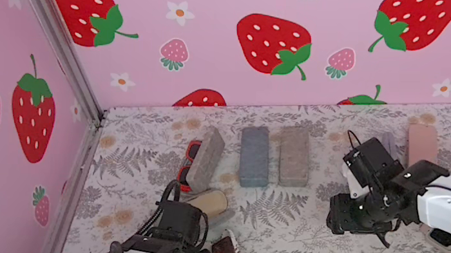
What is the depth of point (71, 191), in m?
1.135
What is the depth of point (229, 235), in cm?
93.9
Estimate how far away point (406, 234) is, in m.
1.011
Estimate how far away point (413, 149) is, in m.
1.145
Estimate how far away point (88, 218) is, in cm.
103.5
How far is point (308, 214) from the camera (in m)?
1.043
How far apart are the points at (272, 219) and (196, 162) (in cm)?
20.7
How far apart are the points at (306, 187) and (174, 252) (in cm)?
47.9
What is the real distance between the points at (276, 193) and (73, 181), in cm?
51.2
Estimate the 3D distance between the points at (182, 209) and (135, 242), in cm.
10.0
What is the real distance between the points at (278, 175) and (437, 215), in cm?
52.4
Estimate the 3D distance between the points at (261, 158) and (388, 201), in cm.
49.5
